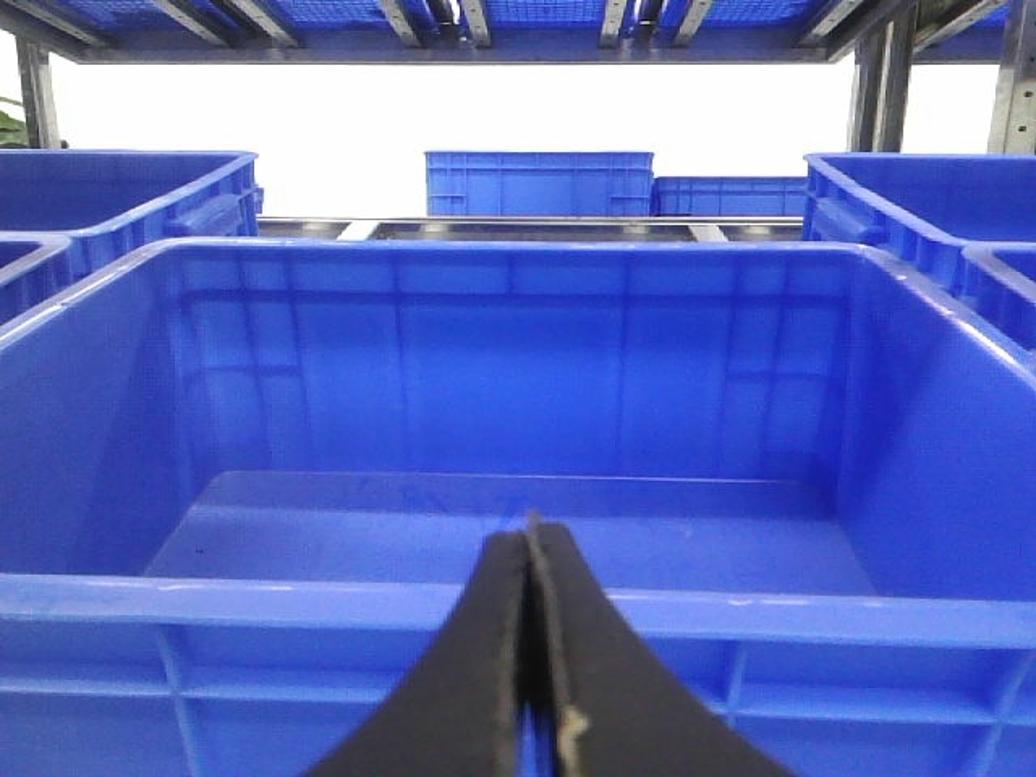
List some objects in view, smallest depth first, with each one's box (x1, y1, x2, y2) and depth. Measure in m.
1. blue plastic bin: [960, 243, 1036, 355]; 0.423 m
2. blue plastic bin: [0, 240, 1036, 777]; 0.522 m
3. blue plastic bin: [805, 154, 1036, 291]; 0.775 m
4. blue plastic bin: [0, 151, 261, 278]; 0.809 m
5. blue plastic bin: [426, 152, 652, 217]; 1.513 m
6. blue plastic bin: [652, 176, 806, 217]; 1.841 m

